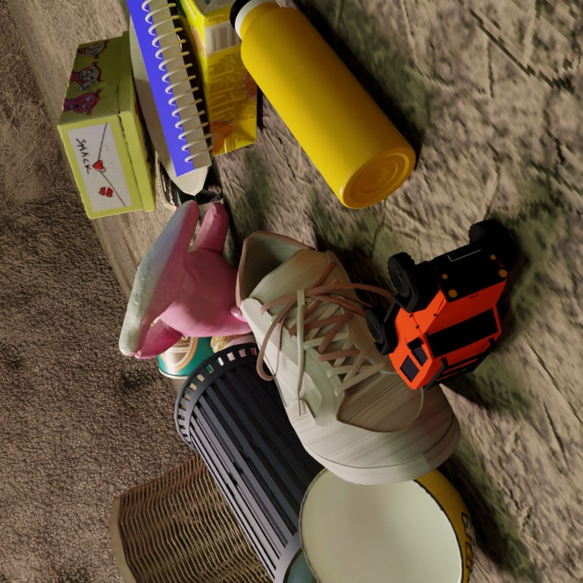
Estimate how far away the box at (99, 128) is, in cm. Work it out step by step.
Endpoints: (82, 43), (118, 214)
Real span ≈ 19.5 cm
Span in pixels = √((118 - 82)² + (214 - 43)²) = 175 px
Focal length ≈ 740 px
Distance from the camera = focal length × real span / span in pixels = 740 × 19.5 / 175 = 82.5 cm
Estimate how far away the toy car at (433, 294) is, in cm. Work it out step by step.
Endpoints: (365, 317), (518, 255)
Real span ≈ 7.8 cm
Span in pixels = √((518 - 365)² + (317 - 255)²) = 165 px
Distance from the camera = focal length × real span / span in pixels = 740 × 7.8 / 165 = 35.0 cm
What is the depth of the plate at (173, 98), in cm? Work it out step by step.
Endpoints: (146, 0), (193, 196)
Real span ≈ 18.8 cm
Span in pixels = √((193 - 146)² + (196 - 0)²) = 202 px
Distance from the camera = focal length × real span / span in pixels = 740 × 18.8 / 202 = 68.9 cm
